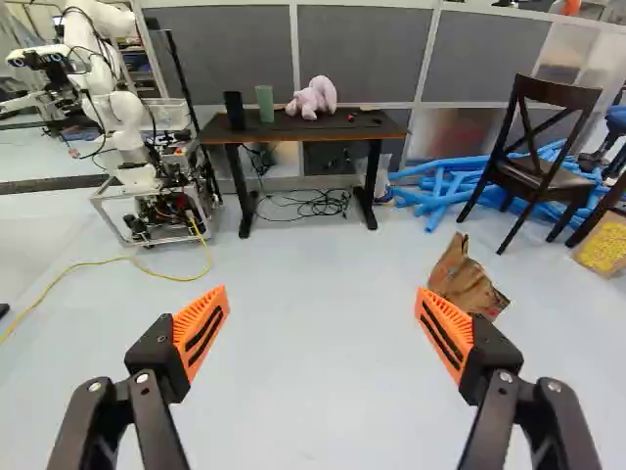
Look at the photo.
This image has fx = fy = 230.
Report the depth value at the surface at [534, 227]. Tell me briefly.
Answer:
Approximately 1.69 m.
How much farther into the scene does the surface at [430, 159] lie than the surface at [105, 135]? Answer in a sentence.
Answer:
The gap is 1.01 m.
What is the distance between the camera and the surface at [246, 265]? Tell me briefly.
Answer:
About 1.40 m.
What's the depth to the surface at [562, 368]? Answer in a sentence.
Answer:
Its depth is about 0.94 m.
